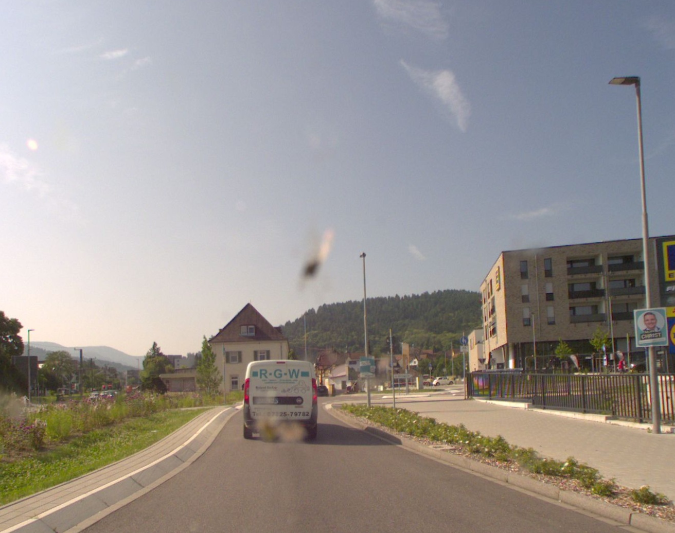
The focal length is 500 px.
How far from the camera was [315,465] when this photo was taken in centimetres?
766

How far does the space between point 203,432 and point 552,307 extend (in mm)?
64871

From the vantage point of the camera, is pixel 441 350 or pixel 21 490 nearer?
pixel 21 490

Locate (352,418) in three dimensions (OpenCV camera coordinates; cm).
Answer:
(43, 465, 1512)

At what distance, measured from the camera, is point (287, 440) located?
35.2 ft

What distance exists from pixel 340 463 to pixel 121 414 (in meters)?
9.46

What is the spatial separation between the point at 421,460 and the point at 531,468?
5.86 feet

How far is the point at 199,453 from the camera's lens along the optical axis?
8.58 m

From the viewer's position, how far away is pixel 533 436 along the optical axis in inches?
446

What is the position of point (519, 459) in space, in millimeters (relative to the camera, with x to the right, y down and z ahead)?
(2797, 2947, 7667)

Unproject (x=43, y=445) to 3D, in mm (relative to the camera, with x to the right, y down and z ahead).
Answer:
(-5871, 3464, 8905)

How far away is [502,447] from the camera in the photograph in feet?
30.4

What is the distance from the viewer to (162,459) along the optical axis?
732cm

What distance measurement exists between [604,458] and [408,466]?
10.9 ft

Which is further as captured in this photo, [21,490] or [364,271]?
[364,271]

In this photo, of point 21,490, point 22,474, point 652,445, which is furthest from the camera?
point 652,445

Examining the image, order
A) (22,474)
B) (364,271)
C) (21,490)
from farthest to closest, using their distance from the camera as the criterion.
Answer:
(364,271)
(22,474)
(21,490)

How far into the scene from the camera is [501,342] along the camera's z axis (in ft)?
239

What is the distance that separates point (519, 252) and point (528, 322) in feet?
30.3

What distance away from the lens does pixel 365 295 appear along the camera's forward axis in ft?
68.5

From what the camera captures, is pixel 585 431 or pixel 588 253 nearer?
pixel 585 431

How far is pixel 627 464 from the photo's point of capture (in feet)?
25.3

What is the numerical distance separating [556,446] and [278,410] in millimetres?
5633
